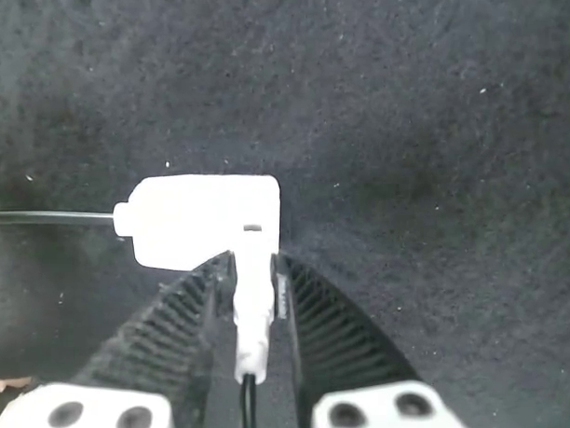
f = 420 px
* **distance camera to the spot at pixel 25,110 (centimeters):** 13
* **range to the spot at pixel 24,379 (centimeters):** 21
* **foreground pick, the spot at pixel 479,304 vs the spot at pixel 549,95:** spot at pixel 549,95
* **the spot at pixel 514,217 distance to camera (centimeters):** 15
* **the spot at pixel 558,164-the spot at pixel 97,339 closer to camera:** spot at pixel 558,164
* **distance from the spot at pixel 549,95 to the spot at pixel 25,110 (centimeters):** 16
